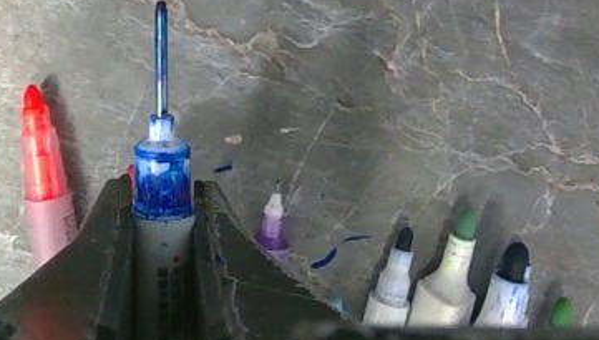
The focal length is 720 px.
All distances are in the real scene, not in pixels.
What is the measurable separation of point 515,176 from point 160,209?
85 mm

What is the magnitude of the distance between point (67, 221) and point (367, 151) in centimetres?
7.1

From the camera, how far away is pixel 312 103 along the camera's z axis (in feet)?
0.528

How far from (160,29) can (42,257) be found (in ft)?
0.203

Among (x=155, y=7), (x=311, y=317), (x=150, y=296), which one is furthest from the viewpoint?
(x=155, y=7)

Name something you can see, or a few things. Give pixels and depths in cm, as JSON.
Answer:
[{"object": "blue pen", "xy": [160, 174], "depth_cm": 11.5}, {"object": "red-tipped pen", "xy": [43, 165], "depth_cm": 15.8}]

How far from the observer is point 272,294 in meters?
0.088

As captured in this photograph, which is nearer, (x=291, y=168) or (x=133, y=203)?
(x=133, y=203)

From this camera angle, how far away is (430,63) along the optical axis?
0.159 m

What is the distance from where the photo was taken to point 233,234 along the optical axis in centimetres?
11.0

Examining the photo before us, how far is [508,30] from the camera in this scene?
15.8 centimetres

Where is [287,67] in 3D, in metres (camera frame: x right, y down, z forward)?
(-0.003, -0.023, 0.158)

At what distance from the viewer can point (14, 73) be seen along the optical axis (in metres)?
0.157

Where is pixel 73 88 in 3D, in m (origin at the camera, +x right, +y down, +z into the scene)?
(-0.052, -0.019, 0.158)

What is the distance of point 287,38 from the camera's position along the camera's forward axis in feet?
0.514

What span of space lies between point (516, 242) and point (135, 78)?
88mm

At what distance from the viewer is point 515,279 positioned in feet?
0.514

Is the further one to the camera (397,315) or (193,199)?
(397,315)
